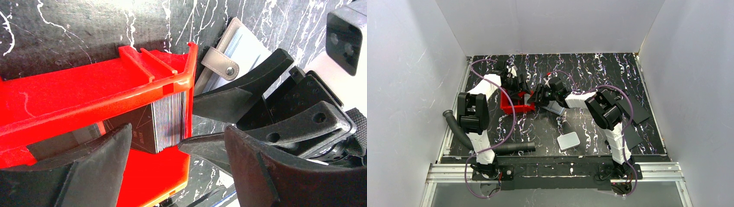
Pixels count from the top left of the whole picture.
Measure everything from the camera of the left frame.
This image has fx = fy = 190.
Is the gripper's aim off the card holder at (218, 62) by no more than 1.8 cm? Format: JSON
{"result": false}
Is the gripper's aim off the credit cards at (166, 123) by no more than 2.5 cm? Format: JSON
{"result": true}
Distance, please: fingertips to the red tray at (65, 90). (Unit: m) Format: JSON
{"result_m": 0.081}
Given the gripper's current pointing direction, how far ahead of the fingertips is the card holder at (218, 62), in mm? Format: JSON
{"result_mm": 82}
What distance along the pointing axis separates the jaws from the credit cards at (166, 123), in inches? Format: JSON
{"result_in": 0.4}
